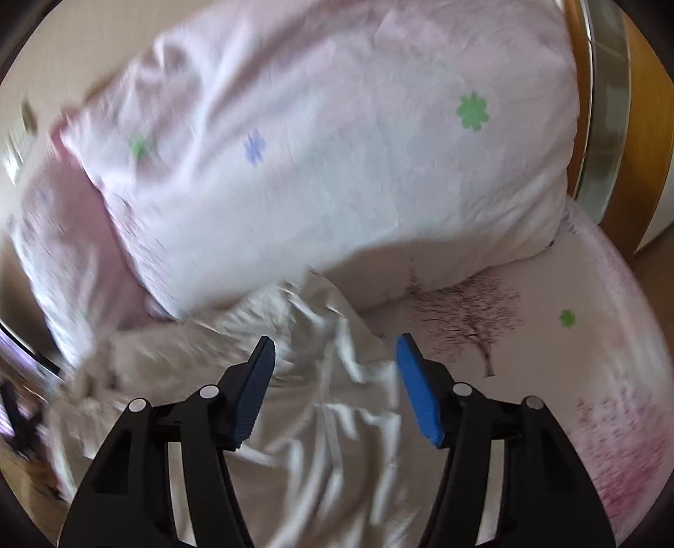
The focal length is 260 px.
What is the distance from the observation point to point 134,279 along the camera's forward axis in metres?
0.300

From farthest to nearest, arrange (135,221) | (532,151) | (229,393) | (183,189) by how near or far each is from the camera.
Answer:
(135,221)
(183,189)
(532,151)
(229,393)

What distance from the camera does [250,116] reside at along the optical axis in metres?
0.125

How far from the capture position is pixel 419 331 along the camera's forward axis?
0.777ft

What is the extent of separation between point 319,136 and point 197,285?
0.176 m

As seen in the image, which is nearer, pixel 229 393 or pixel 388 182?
pixel 229 393

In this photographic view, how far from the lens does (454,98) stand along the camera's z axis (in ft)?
0.353

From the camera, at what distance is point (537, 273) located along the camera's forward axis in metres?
0.227

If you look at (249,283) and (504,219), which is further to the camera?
(249,283)

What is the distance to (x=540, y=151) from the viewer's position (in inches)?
5.00

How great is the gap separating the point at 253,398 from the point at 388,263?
13.4 cm

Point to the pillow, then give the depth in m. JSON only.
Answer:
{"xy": [337, 168], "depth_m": 0.138}

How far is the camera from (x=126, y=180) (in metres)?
0.163

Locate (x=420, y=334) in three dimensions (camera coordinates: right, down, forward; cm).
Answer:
(8.2, 5.8, 23.4)

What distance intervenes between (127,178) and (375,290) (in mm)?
243

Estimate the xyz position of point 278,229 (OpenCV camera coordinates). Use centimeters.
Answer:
(-3.8, -3.0, 16.9)

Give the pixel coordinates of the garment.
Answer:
[319, 413]

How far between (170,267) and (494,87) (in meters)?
0.300

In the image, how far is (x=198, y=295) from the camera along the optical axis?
23.1 centimetres
